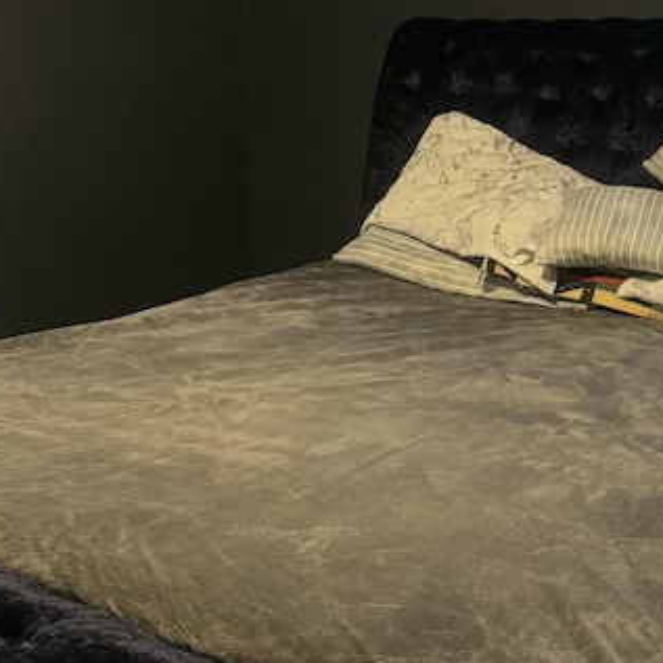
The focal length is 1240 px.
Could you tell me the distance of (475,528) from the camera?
1890mm

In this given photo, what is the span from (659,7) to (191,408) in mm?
2110

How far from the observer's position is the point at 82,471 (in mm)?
2161

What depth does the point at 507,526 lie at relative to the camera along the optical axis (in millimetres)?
1895

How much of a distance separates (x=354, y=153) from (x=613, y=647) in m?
3.22

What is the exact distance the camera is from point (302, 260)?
4.88m

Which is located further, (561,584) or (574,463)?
(574,463)

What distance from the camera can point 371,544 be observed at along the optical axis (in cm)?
185

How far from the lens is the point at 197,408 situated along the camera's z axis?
2.47 m

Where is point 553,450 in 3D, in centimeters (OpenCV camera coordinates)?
(39, 21, 218)

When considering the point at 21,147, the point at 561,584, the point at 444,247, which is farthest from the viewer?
the point at 21,147

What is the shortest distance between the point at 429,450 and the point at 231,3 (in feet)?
9.80

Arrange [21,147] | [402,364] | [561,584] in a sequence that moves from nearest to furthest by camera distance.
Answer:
1. [561,584]
2. [402,364]
3. [21,147]

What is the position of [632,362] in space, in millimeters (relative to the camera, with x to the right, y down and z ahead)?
(649, 68, 2662)

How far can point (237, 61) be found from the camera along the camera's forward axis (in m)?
4.80

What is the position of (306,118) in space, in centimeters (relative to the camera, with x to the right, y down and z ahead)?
(-10, -82, 470)

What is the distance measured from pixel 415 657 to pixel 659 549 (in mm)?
449

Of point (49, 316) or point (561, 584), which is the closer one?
point (561, 584)

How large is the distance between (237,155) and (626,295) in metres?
2.20

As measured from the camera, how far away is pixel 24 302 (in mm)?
4274

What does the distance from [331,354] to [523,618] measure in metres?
1.23

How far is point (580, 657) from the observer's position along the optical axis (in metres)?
1.55

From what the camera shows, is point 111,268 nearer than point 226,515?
No
